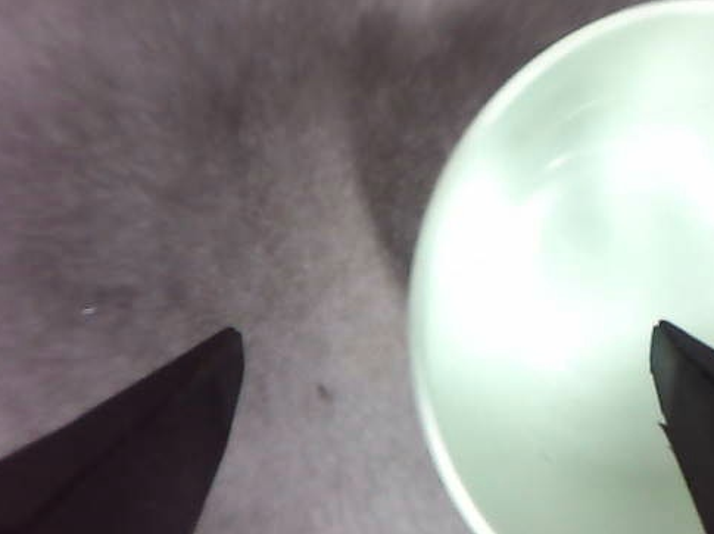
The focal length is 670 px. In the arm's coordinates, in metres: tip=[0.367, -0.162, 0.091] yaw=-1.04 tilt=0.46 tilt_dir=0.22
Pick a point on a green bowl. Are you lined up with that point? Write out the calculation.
Green bowl: pixel (695, 166)
Spot straight below the gripper: (444, 332)
Offset right in the picture ≈ 0.074 m
Offset up in the picture ≈ 0.039 m
Picture right, in the arm's axes = (cos(yaw), sin(yaw)) = (cos(-1.04), sin(-1.04)) = (0.506, -0.862)
Picture up, in the arm's axes = (-sin(yaw), cos(yaw)) = (0.862, 0.506)
Move = offset right × picture right + offset up × picture up = 0.074 × (0.506, -0.862) + 0.039 × (0.862, 0.506) = (0.071, -0.044) m
New position = tip + move = (0.367, -0.162) + (0.071, -0.044) = (0.438, -0.206) m
Distance to move = √(0.071² + (-0.044)²) = 0.084 m
Lined up (within 0.02 m)? 0.084 ≥ 0.02, so no
